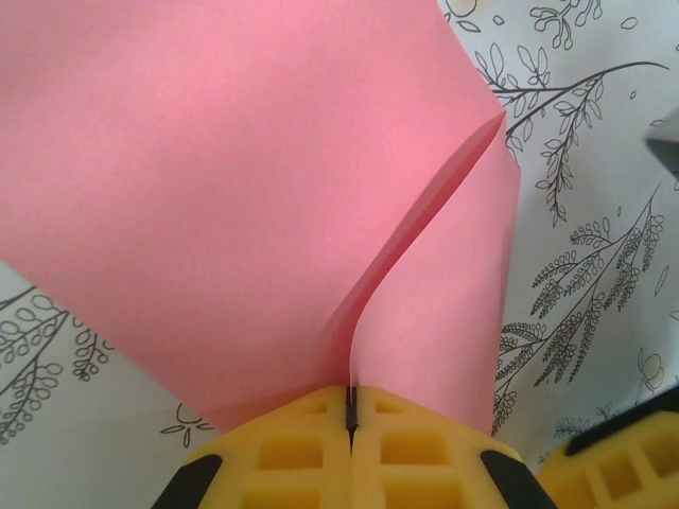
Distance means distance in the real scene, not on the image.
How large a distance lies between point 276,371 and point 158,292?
0.029m

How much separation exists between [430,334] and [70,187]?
7.9cm

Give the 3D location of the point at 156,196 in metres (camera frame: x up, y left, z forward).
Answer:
(0.010, 0.033, 0.073)

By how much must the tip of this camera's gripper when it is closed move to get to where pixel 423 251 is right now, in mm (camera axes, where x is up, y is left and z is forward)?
(35, -17, 2)

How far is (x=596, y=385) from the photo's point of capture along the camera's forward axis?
130 millimetres

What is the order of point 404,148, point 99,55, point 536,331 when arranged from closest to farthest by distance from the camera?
point 99,55, point 404,148, point 536,331

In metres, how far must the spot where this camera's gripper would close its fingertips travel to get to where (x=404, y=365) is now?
0.016

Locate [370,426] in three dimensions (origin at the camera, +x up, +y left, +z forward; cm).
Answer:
(-2.9, -0.5, 7.1)

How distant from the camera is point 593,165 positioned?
0.118 meters

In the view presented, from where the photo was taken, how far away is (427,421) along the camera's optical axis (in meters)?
0.072

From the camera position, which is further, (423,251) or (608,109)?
(608,109)

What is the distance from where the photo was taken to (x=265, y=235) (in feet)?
0.269

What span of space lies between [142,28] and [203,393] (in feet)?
0.222

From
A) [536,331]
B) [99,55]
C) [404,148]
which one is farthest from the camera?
[536,331]

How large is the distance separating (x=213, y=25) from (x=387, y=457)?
0.082m

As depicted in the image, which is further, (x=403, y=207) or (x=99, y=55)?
(x=403, y=207)

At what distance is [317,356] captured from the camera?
0.090m

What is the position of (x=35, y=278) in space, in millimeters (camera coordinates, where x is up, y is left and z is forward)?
(-4, 52, 69)

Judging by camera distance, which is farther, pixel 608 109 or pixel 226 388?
pixel 608 109

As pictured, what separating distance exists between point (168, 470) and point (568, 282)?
113 mm

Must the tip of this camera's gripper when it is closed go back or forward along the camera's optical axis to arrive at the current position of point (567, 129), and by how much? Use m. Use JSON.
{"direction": "forward", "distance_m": 0.019}

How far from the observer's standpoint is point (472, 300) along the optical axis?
103 mm

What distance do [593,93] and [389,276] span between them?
8.1 cm

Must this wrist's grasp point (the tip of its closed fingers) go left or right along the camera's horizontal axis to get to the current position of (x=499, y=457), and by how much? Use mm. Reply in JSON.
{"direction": "right", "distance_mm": 21}

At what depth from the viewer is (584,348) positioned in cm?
12.5

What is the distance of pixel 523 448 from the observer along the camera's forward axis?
120 mm

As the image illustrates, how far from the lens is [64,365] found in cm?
7.3
